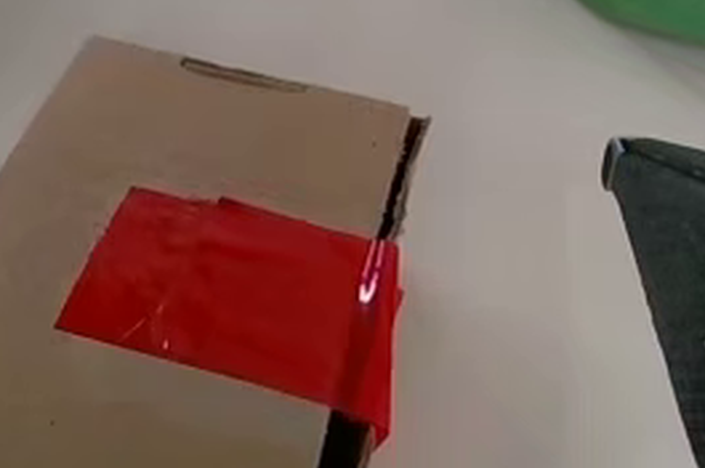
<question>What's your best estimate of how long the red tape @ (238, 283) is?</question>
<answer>3 inches.</answer>
